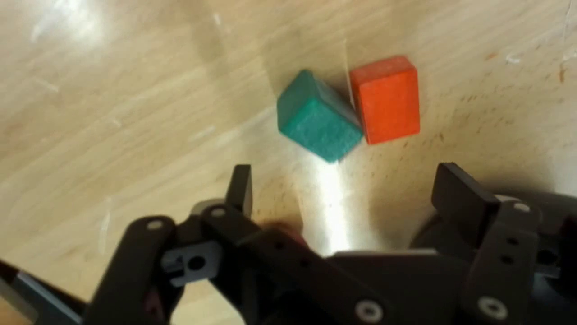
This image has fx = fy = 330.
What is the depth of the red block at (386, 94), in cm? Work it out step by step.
Real span ≈ 3.9 cm
Edge pixels: (378, 61), (398, 138)
Apparent span = √((398 − 378)² + (138 − 61)²) = 80 px
Distance = focal length × real span ÷ apparent span = 330 × 3.9 ÷ 80 = 16.1 cm
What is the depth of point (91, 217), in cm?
21.8
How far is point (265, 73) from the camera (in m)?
0.165
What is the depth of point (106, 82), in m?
0.162
